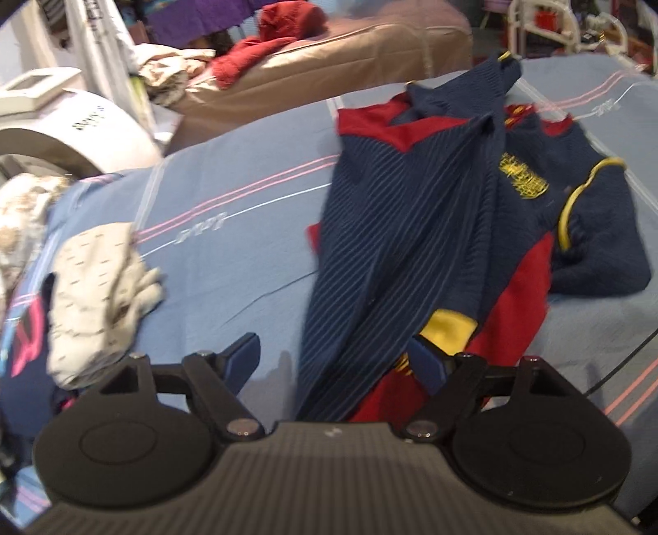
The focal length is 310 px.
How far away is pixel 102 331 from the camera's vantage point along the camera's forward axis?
7.84 inches

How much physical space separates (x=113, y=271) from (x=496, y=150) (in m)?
0.385

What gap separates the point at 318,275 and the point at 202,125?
3.499ft

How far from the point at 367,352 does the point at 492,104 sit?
317 millimetres

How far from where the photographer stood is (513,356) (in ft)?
0.525

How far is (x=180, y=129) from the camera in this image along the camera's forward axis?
1.017 metres

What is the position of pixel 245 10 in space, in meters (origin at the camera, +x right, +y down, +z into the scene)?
(-0.520, -1.579, 1.385)

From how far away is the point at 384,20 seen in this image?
0.936 m

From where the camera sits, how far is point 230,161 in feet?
1.338

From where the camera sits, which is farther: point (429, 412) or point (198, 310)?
point (198, 310)

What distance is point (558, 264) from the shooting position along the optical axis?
182mm

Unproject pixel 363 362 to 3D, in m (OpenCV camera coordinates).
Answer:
(0.020, 0.058, 0.171)

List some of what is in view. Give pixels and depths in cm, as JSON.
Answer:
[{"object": "folded white dotted garment", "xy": [98, 284], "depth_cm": 23.5}]

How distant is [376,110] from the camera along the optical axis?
36.8 cm

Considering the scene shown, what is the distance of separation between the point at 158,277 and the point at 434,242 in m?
0.262

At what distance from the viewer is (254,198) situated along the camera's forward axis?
13.45 inches

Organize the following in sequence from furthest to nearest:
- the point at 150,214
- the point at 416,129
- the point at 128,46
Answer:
1. the point at 128,46
2. the point at 150,214
3. the point at 416,129

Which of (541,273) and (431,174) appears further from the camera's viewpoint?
(431,174)
